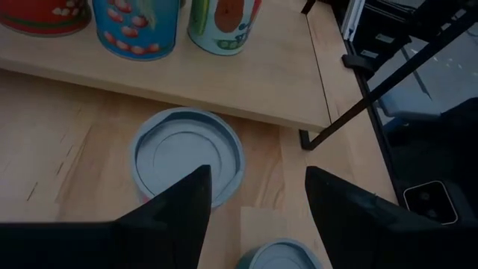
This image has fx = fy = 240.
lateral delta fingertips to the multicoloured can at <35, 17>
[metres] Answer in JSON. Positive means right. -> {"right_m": -0.162}
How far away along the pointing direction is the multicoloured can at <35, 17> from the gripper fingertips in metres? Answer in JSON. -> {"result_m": 0.099}
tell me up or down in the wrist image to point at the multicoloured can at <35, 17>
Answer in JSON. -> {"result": "up"}
